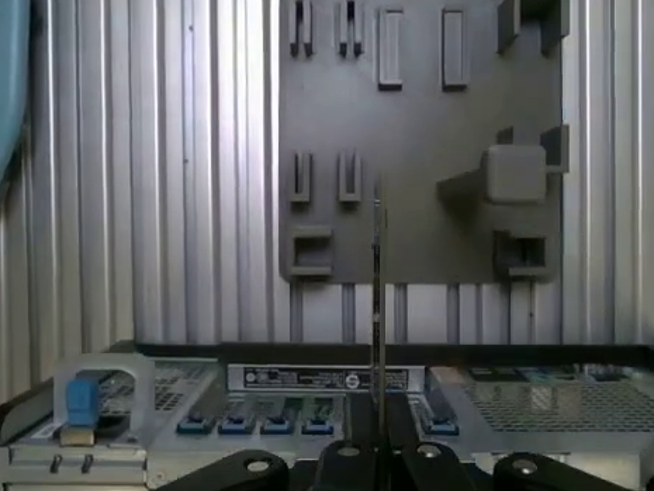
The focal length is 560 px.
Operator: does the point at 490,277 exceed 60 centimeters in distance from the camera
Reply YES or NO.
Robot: NO
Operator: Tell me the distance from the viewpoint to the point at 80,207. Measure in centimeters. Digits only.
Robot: 41.6
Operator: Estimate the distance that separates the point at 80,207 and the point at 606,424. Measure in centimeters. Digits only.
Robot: 37.5
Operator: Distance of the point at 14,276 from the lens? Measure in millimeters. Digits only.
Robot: 418
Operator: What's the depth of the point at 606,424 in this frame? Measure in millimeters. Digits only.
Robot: 281
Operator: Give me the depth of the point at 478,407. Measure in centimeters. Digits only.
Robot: 30.9
